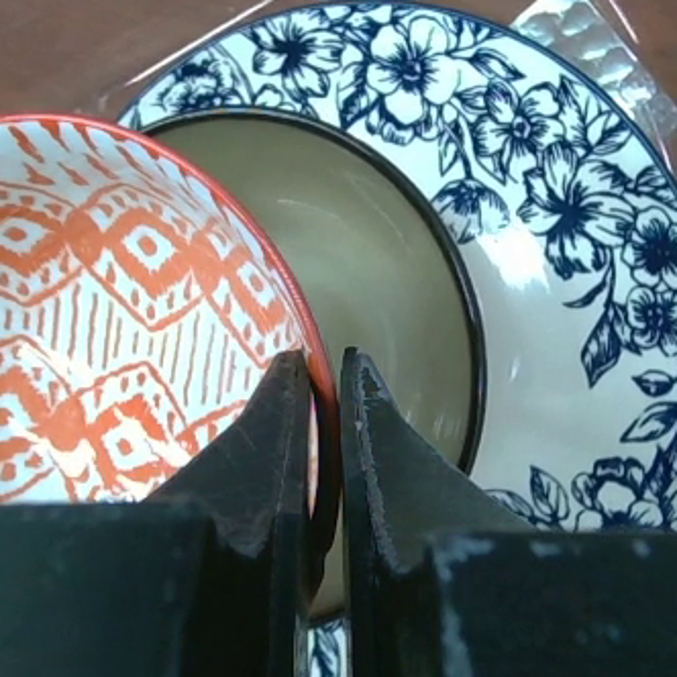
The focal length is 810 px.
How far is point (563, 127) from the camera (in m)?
0.231
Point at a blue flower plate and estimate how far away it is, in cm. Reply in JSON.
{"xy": [584, 241], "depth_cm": 23.3}
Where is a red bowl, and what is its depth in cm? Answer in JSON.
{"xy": [35, 325], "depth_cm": 17.3}
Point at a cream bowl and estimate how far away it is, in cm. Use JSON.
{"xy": [380, 251], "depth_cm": 18.8}
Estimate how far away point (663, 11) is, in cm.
29.9
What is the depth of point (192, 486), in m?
0.085
